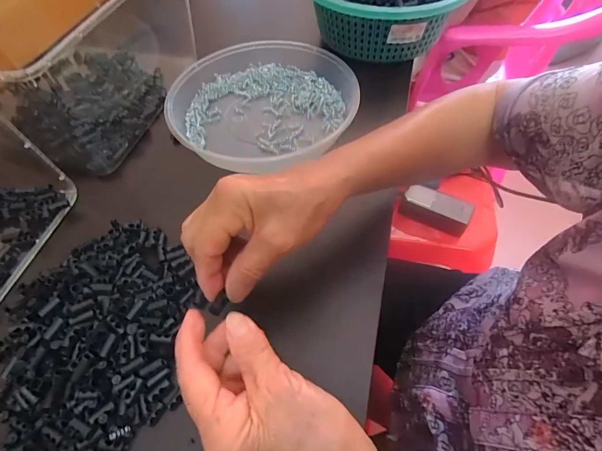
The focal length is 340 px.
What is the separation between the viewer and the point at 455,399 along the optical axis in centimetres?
30.1

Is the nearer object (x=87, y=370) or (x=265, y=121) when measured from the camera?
(x=87, y=370)

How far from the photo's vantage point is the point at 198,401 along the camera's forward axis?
187mm

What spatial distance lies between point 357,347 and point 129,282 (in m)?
0.24

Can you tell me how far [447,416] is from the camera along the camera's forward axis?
0.30 m

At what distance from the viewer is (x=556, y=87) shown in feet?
0.81

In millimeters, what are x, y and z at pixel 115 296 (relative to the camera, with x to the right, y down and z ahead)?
(-167, 63, 309)

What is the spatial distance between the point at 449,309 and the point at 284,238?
261mm

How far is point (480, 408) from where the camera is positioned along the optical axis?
24.4 centimetres

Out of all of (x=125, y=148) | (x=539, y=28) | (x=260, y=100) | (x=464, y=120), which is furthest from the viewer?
(x=539, y=28)

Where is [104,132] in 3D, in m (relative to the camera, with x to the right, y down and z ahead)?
(-0.249, -0.117, 0.436)

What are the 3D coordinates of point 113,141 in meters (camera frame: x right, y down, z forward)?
(-0.235, -0.106, 0.432)

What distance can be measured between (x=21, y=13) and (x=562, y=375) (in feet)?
2.60

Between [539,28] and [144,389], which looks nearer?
[144,389]

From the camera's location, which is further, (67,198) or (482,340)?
(67,198)

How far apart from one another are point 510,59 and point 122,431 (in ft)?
4.21

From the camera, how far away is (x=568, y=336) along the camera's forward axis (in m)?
0.21

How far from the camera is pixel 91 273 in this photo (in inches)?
12.64

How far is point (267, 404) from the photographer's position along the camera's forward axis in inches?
7.21

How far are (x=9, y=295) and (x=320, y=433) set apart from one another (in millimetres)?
330

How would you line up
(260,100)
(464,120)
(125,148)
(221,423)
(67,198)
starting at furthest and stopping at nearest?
(260,100)
(125,148)
(67,198)
(464,120)
(221,423)

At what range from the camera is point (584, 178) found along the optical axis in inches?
9.00

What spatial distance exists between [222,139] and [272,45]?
17.4 centimetres
